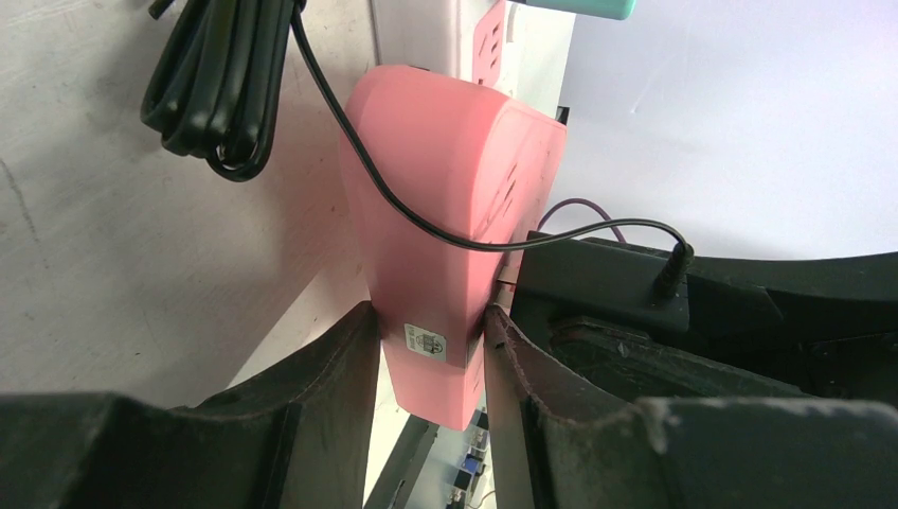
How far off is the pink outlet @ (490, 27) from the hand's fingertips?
Approx. 101 mm.
